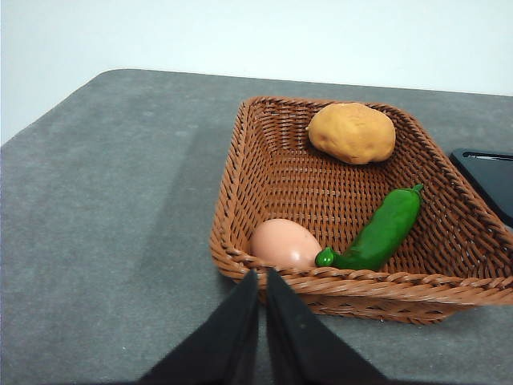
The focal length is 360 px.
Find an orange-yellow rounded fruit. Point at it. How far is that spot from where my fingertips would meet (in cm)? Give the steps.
Where the fingertips would meet: at (265, 280), depth ~ 12.3 cm
Orange-yellow rounded fruit: at (353, 132), depth ~ 37.4 cm
Ahead = object depth - fingertip depth = 37.4 - 12.3 = 25.1 cm
Right of the fingertips ~ 9.3 cm
Down from the fingertips ~ -9.2 cm
Total distance = sqrt(ahead**2 + right**2 + down**2) = sqrt(25.1**2 + 9.3**2 + (-9.2)**2) = 28.3 cm
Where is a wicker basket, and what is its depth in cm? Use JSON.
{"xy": [451, 266], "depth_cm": 26.6}
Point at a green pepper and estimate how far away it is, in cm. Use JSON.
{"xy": [380, 238], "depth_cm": 26.8}
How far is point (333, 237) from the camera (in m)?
0.314
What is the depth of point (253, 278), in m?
0.112
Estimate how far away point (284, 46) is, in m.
0.684
